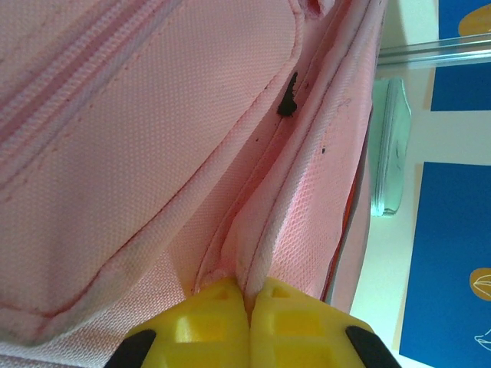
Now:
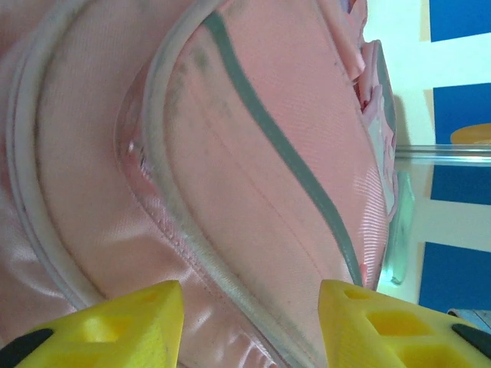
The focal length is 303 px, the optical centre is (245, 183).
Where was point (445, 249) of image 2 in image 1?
[446, 168]
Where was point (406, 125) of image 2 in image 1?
[401, 16]
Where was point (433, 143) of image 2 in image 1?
[434, 39]
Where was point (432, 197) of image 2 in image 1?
[432, 108]
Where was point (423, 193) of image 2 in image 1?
[422, 105]
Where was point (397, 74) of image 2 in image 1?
out of view
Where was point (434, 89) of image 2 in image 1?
out of view
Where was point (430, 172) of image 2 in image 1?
[430, 78]
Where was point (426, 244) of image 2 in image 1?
[425, 164]
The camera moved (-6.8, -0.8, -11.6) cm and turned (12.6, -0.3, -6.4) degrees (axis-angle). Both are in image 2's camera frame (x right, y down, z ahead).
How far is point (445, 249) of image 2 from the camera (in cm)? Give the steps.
In image 1: (446, 168)
Lens distortion: small
Without the rotation = (446, 168) rotated by (-12.6, 0.3, 6.4) degrees = (449, 258)
Disparity in y = 258 - 249 = 9 px, too small to triangulate
Estimated depth ≈ 72.8 cm
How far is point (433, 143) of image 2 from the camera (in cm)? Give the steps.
In image 1: (434, 39)
Lens distortion: small
Without the rotation = (434, 39) rotated by (-12.6, 0.3, 6.4) degrees = (434, 134)
Disparity in y = 134 - 143 = -9 px, too small to triangulate
Estimated depth ≈ 76.9 cm
